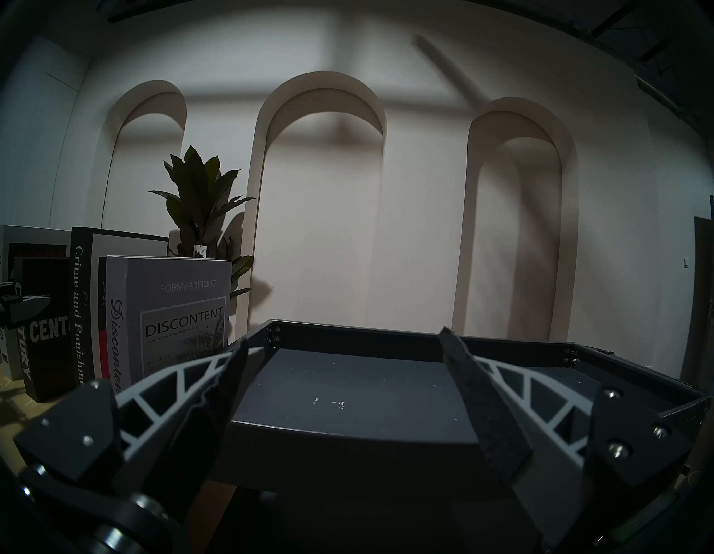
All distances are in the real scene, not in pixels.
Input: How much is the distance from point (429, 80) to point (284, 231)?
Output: roughly 1.33 meters
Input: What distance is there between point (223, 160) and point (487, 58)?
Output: roughly 1.82 meters
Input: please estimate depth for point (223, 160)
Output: roughly 1.57 meters
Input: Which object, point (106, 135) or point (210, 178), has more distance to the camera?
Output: point (106, 135)
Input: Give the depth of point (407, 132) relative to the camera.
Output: roughly 1.55 meters
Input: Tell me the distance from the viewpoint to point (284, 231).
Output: roughly 1.78 meters
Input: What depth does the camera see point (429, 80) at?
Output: roughly 1.53 meters
